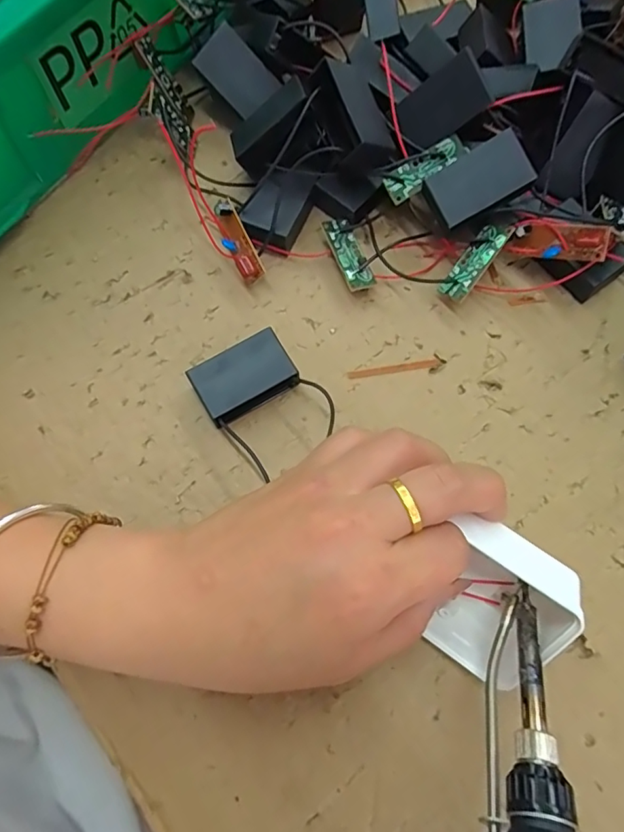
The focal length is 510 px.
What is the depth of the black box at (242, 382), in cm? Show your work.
Endpoints: (200, 401), (287, 354)
Real span ≈ 4.9 cm
Apparent span = √((287 − 200)² + (401 − 354)²) = 99 px
Depth = focal length × real span ÷ apparent span = 510 × 4.9 ÷ 99 = 25.2 cm
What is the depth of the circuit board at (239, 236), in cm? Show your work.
Endpoints: (217, 203), (256, 280)
Real span ≈ 4.6 cm
Apparent span = √((256 − 217)² + (280 − 203)²) = 86 px
Depth = focal length × real span ÷ apparent span = 510 × 4.6 ÷ 86 = 27.3 cm
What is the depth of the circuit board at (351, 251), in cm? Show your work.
Endpoints: (331, 219), (365, 290)
Real span ≈ 4.2 cm
Apparent span = √((365 − 331)² + (290 − 219)²) = 79 px
Depth = focal length × real span ÷ apparent span = 510 × 4.2 ÷ 79 = 27.1 cm
